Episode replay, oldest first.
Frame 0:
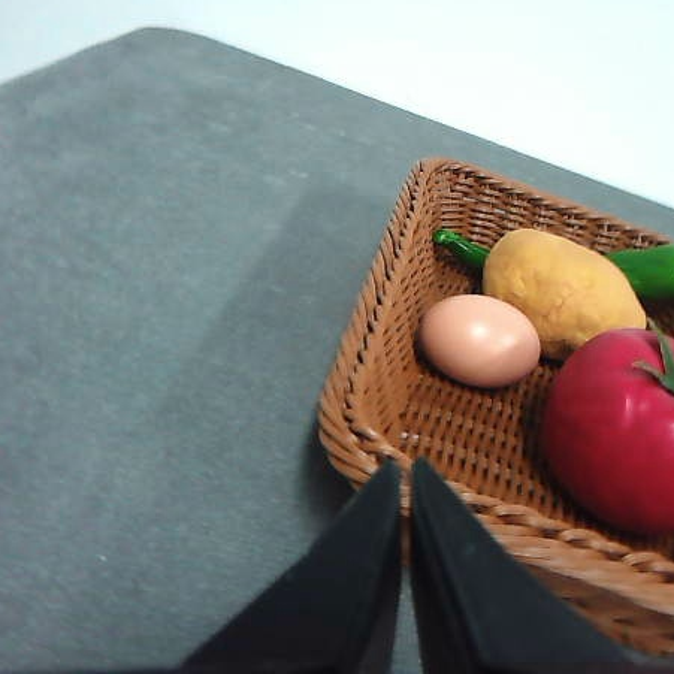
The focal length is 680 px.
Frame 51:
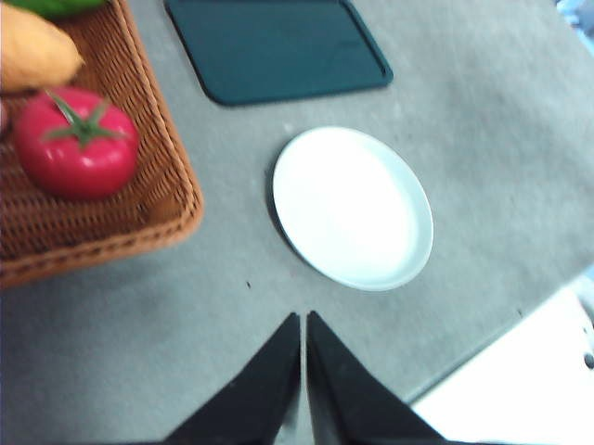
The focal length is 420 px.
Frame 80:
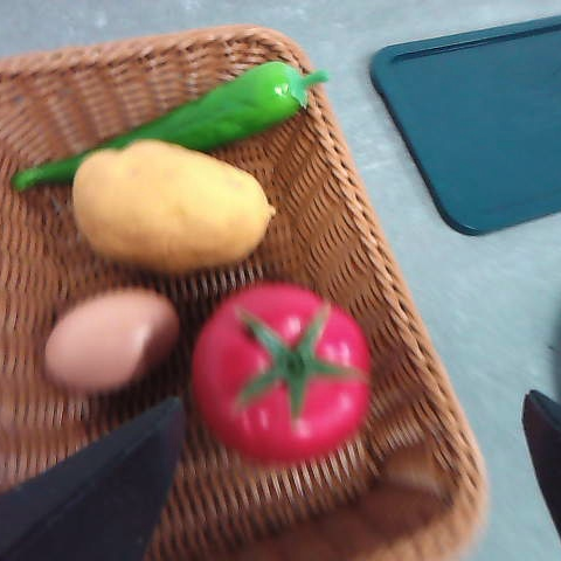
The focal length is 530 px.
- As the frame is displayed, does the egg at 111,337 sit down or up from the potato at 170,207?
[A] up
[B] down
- B
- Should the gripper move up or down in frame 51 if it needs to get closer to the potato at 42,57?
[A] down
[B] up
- B
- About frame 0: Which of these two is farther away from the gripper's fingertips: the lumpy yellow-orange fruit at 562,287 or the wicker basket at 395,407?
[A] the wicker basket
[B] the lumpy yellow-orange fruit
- B
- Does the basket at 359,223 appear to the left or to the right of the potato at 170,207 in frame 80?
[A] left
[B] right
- B
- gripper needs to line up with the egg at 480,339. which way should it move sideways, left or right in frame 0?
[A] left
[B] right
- B
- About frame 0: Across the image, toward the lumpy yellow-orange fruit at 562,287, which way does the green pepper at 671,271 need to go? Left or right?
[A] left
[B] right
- A
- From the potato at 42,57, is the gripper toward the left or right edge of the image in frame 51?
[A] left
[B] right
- B
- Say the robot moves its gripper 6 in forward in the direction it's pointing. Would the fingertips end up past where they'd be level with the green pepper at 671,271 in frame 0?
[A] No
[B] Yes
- A
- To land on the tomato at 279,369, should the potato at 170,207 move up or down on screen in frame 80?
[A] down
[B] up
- A
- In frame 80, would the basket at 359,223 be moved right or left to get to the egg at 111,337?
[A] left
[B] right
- A
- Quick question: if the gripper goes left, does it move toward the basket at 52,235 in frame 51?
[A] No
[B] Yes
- B
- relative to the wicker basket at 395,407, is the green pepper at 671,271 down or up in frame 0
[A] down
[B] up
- B
